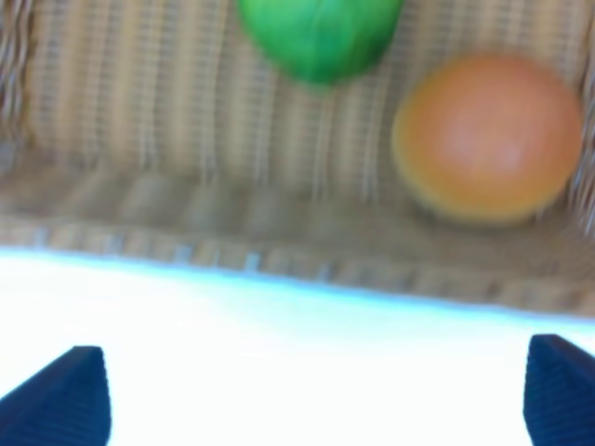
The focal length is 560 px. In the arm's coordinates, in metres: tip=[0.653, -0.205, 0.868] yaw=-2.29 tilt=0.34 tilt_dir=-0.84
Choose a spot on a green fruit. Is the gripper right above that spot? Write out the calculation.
Green fruit: at (323, 41)
Where the gripper would land: (292, 279)
Error right in the picture ≈ 0.009 m
Error up in the picture ≈ 0.090 m
Picture right, in the arm's axes = (cos(yaw), sin(yaw)) = (cos(-2.29), sin(-2.29)) = (-0.659, -0.752)
Picture up, in the arm's axes = (-sin(yaw), cos(yaw)) = (0.752, -0.659)
Move = error right × picture right + error up × picture up = 0.009 × (-0.659, -0.752) + 0.090 × (0.752, -0.659) = (0.062, -0.066) m
Target = tip + move = (0.653, -0.205) + (0.062, -0.066) = (0.715, -0.271) m
Distance to move = √(0.062² + (-0.066)²) = 0.091 m
Lined up (within 0.02 m)? 0.091 ≥ 0.02, so no
